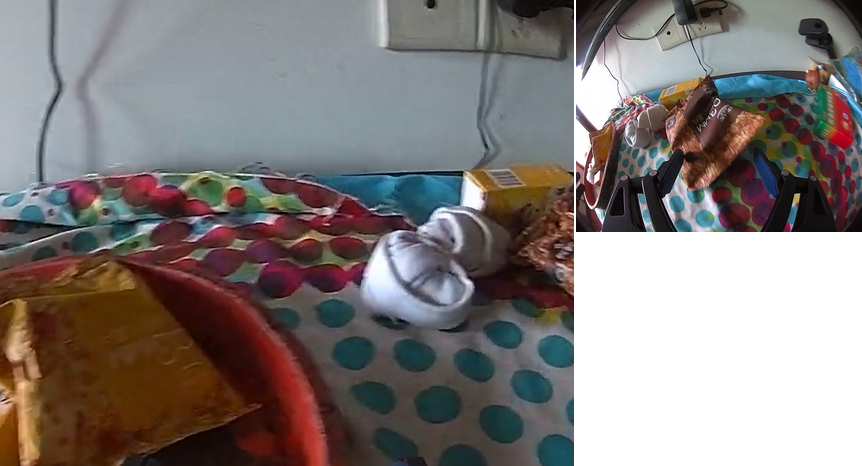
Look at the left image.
Q1. Checking: how far is the yellow foil bag seen at (116, 368) from the red round basin seen at (315, 417)?
A. 305mm B. 99mm C. 173mm
A1. B

Q2. Checking: how far is the spot at pixel (447, 366) from the spot at pixel (170, 442)?
A. 221mm B. 150mm
A2. B

Q3. Checking: how far is the spot at pixel (27, 336) from the spot at pixel (224, 54)?
A. 296mm B. 931mm C. 433mm D. 635mm
A3. A

Q4. Checking: how far is the spot at pixel (481, 18) from the spot at pixel (211, 85)?
A. 113mm B. 241mm
A4. B

Q5. Is the camera closer to the red round basin seen at (315, 417) than to the yellow foil bag seen at (116, 368)?
A. No B. Yes
A5. B

Q6. What depth would a depth sensor at the camera report for the spot at pixel (481, 18)?
A. 389mm B. 78mm C. 134mm D. 228mm
A6. A

